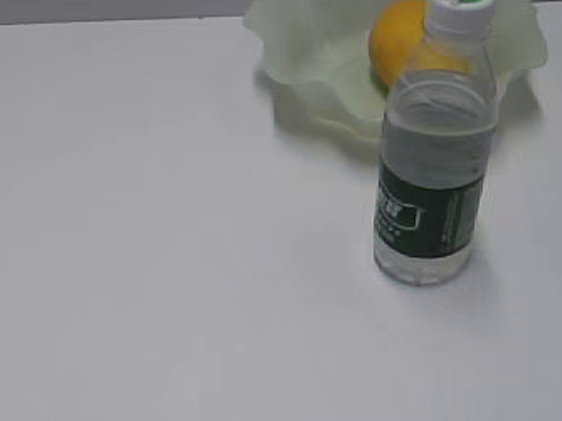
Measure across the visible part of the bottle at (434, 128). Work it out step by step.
Actual size ≈ 5.4 cm
Edges: (384, 118), (492, 140)
Apparent size = √((492 − 384)² + (140 − 118)²) = 110 px
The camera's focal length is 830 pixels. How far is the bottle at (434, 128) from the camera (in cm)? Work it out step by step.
Distance from the camera = focal length × actual size / apparent size = 830 × 5.4 / 110 = 40.7 cm
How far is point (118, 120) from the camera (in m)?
0.597
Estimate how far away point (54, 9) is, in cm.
68.8
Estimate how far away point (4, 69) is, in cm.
64.2
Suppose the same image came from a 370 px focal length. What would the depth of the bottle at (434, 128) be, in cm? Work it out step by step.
Distance from the camera = focal length × actual size / apparent size = 370 × 5.4 / 110 = 18.2 cm
